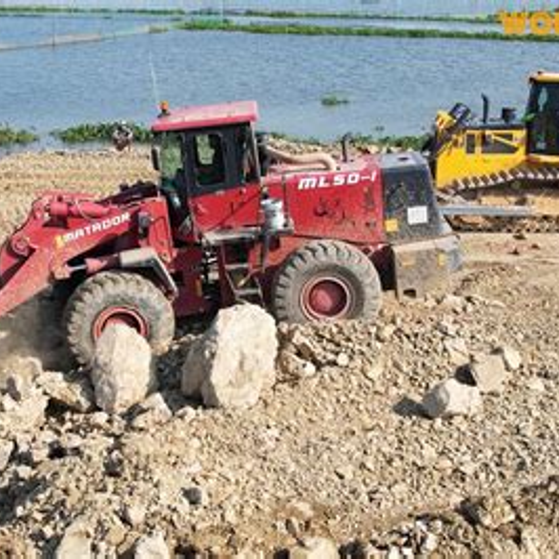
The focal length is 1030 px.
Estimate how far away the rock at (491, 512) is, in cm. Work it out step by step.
Edge pixels: (461, 513), (515, 511)
Actual span ≈ 38.9 cm
Span in the image = √((515 − 461)² + (513 − 511)²) = 54 px
Depth = focal length × actual span ÷ span in the image = 1030 × 38.9 ÷ 54 = 742.0 cm
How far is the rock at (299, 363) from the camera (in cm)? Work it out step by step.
Edge pixels: (279, 354), (315, 374)
Actual span ≈ 37.8 cm
Span in the image = √((315 − 279)² + (374 − 354)²) = 41 px
Depth = focal length × actual span ÷ span in the image = 1030 × 37.8 ÷ 41 = 949.6 cm
